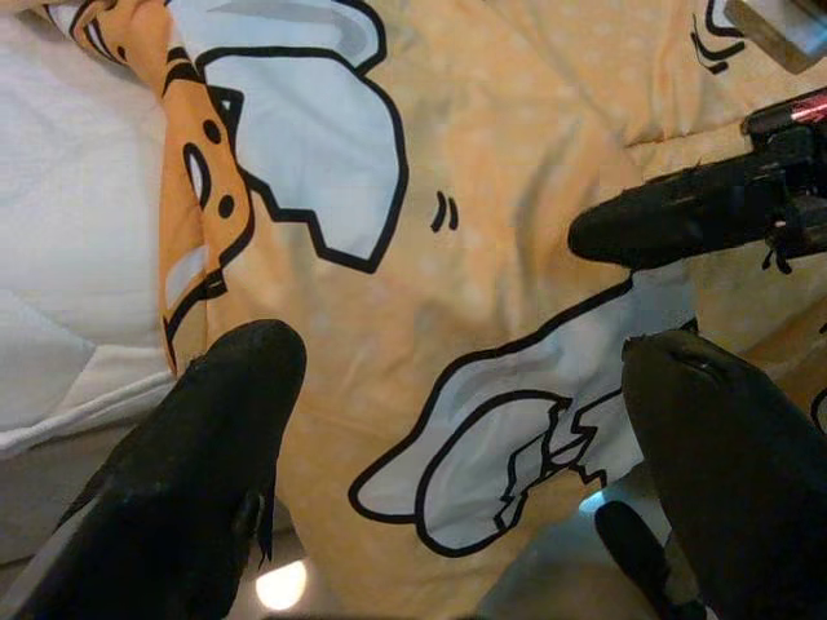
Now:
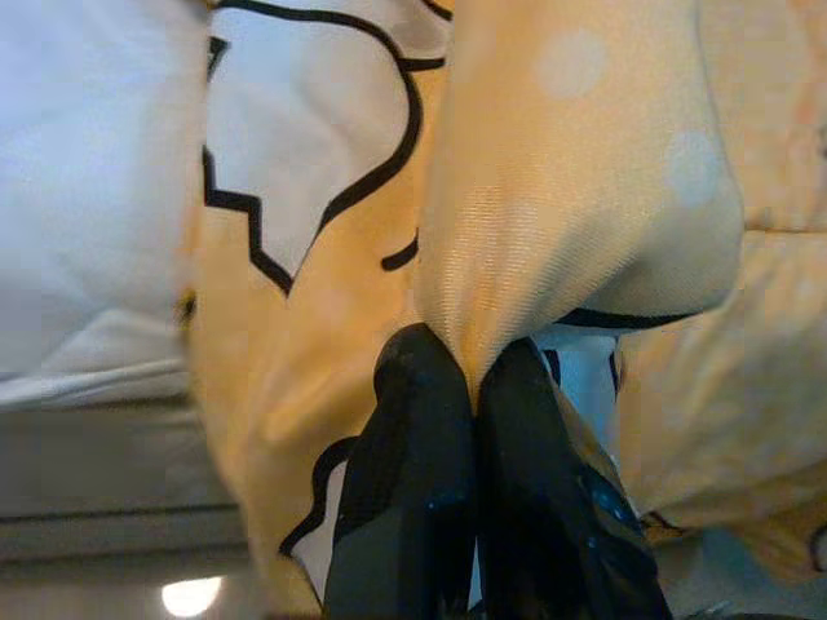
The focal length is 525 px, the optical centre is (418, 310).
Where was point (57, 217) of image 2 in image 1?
[40, 281]
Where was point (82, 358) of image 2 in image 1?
[92, 389]
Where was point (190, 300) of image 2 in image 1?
[166, 317]
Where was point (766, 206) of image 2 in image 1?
[650, 118]
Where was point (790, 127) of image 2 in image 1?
[667, 36]
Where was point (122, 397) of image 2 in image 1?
[134, 413]
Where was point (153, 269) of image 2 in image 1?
[126, 305]
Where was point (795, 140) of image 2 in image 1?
[673, 48]
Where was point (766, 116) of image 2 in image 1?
[644, 32]
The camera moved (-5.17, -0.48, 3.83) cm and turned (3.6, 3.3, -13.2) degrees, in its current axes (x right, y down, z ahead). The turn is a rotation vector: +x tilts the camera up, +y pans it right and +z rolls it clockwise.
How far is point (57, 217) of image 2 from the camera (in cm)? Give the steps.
In image 1: (40, 281)
Lens distortion: small
With the camera's turn undone = (40, 281) rotated by (-3.6, -3.3, 13.2) degrees = (9, 221)
Shift in x = 9 − 57 = -48 px
Pixels from centre = 9 − 418 = -409 px
Depth = (focal length × move right − pixels from centre × move ahead) ÷ shift = (525 × (-5.17) − (-409) × 3.83) ÷ (-48) = (-2714.25 − (-1566.47)) ÷ (-48) = -1147.78 ÷ (-48) = 23.9 cm
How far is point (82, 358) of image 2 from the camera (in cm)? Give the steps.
In image 1: (92, 389)
Lens distortion: small
With the camera's turn undone = (92, 389) rotated by (-3.6, -3.3, 13.2) degrees = (32, 342)
Shift in x = 32 − 82 = -50 px
Pixels from centre = 32 − 418 = -386 px
Depth = (focal length × move right − pixels from centre × move ahead) ÷ shift = (525 × (-5.17) − (-386) × 3.83) ÷ (-50) = (-2714.25 − (-1478.38)) ÷ (-50) = -1235.87 ÷ (-50) = 24.7 cm
